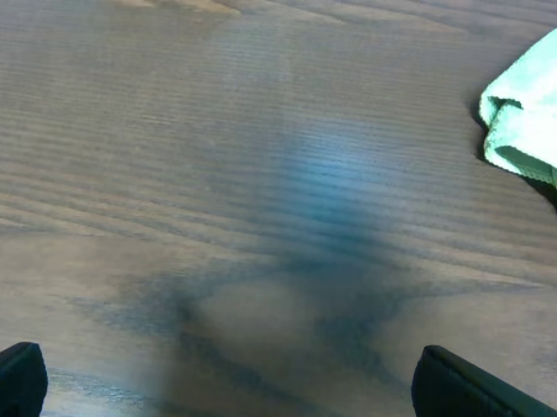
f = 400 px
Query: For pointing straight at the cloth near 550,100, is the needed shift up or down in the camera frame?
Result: up
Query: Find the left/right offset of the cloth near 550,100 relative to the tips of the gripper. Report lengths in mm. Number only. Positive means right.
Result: 188
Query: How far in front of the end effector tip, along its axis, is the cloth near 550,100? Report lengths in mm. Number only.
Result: 166
